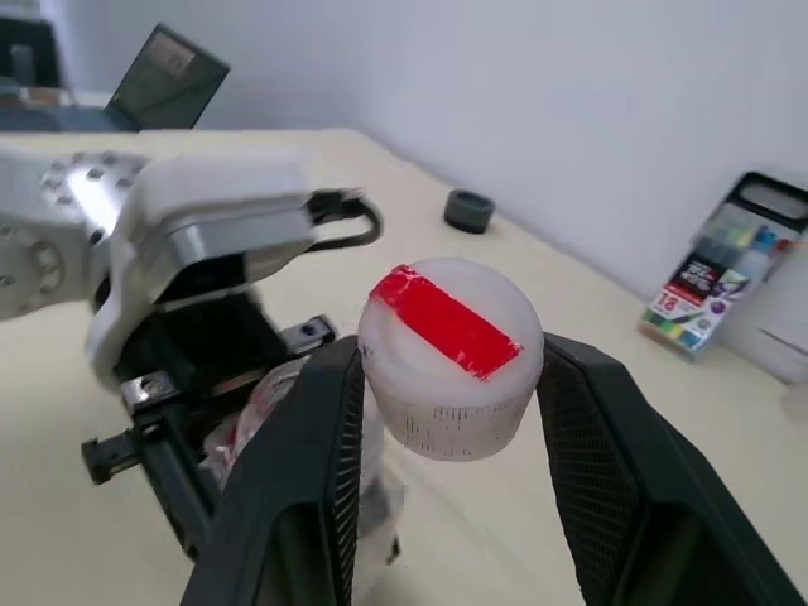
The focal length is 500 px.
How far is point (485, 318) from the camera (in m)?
0.090
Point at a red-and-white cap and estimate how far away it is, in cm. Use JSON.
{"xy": [448, 354], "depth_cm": 8.6}
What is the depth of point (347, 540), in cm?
6.7
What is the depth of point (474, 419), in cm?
8.5
